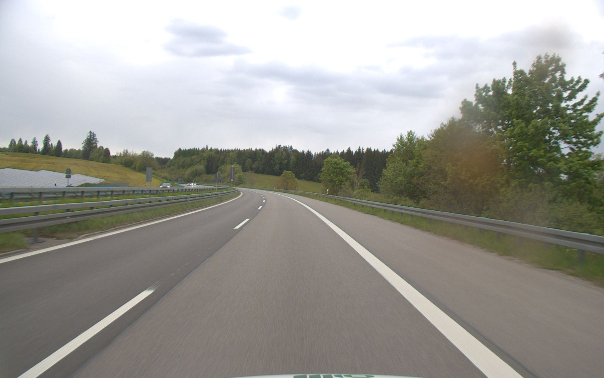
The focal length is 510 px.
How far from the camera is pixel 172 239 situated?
15360 mm

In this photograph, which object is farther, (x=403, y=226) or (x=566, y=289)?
(x=403, y=226)

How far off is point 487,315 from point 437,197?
31.5m

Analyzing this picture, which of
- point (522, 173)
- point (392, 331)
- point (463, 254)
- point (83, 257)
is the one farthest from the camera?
point (522, 173)

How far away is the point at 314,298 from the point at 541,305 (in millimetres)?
3074

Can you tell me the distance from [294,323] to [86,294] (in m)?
3.28

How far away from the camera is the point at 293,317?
6.03 meters

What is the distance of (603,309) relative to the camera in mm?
6747

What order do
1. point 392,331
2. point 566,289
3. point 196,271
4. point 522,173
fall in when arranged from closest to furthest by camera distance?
point 392,331 < point 566,289 < point 196,271 < point 522,173

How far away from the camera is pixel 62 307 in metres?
6.57

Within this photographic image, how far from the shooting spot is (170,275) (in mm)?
8839

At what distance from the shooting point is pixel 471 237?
15321mm

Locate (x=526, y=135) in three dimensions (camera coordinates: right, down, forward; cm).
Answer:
(1185, -257, 2746)

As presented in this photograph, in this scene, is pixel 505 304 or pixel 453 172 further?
pixel 453 172

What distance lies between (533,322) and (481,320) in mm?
591

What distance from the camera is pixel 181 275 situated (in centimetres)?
889

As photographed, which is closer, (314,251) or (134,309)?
(134,309)

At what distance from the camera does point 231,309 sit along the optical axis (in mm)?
6469

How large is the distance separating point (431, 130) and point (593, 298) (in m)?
37.7

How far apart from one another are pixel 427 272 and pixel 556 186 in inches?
975

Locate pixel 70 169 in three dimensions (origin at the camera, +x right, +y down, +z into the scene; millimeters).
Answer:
(-30076, -1948, 64666)

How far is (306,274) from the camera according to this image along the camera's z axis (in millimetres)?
9113

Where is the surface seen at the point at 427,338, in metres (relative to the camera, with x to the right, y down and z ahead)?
(1.26, 1.53, 5.35)
